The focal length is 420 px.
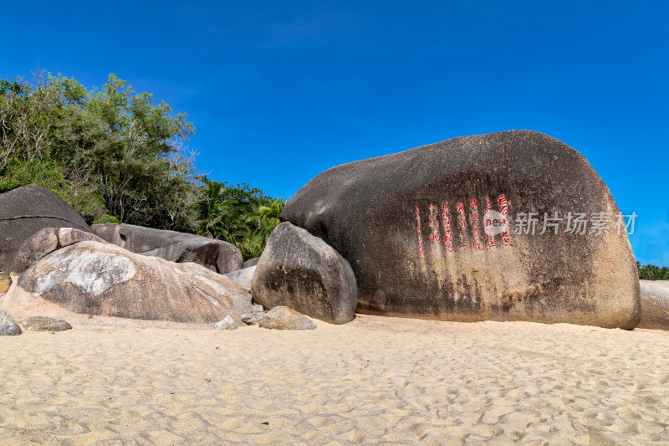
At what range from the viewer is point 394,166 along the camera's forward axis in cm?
801

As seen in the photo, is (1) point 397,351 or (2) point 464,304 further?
(2) point 464,304

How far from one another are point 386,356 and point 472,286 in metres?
2.79

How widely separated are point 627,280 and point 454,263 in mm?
2429

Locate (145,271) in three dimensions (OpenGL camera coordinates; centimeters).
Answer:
(-294, -75, -647)

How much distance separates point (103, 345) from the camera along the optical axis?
450 cm

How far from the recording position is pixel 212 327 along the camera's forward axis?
20.4 feet

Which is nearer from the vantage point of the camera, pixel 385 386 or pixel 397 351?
pixel 385 386

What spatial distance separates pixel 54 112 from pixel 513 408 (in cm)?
2194

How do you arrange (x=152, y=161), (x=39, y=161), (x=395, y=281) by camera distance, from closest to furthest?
1. (x=395, y=281)
2. (x=39, y=161)
3. (x=152, y=161)

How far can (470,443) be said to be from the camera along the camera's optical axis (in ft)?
7.61

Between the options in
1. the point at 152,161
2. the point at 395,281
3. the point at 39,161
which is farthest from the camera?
the point at 152,161

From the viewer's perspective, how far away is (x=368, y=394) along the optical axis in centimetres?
319

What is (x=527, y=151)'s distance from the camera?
660cm

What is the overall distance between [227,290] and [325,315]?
6.63 ft

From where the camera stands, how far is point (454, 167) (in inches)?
276

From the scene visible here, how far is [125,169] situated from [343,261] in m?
16.6

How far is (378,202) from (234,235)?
55.7ft

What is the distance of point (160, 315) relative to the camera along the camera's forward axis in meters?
6.18

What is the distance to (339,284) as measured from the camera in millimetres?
7051

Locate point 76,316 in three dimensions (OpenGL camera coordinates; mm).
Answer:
(-3591, -1304, -5797)

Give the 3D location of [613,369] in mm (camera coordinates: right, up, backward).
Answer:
(2533, -1329, -3783)
